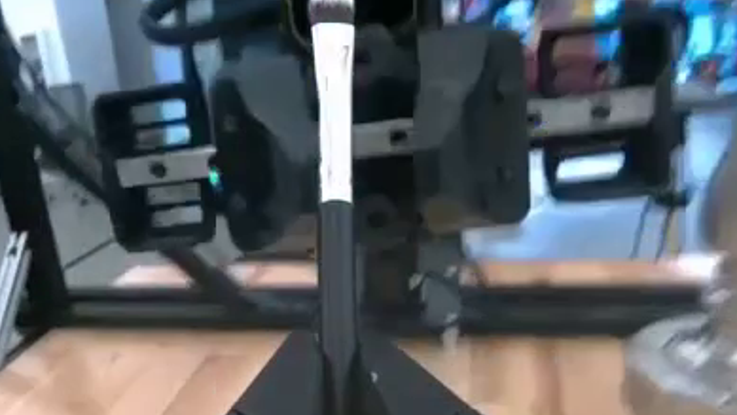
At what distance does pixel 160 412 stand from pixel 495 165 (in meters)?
0.36

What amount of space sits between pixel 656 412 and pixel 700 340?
0.197ft

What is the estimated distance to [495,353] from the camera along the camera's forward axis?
51.6cm

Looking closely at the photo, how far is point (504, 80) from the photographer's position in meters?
0.19

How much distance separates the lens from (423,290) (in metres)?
0.57

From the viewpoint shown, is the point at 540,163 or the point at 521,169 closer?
the point at 521,169

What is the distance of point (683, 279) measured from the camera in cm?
60.1

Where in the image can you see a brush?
(332, 99)

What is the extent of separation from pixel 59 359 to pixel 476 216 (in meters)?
0.50

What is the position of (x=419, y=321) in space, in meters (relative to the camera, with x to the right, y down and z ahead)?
(0.043, 0.099, 0.542)

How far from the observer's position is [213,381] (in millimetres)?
488

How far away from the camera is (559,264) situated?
0.67 meters

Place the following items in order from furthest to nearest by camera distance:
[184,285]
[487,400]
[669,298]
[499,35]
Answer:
[184,285] → [669,298] → [487,400] → [499,35]

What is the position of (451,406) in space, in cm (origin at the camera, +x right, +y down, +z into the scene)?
(1.0, 2.4, 7.6)

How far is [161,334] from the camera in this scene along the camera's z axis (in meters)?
0.58

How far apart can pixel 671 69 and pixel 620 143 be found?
0.085 feet

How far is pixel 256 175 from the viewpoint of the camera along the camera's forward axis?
0.19m

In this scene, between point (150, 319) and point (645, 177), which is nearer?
point (645, 177)
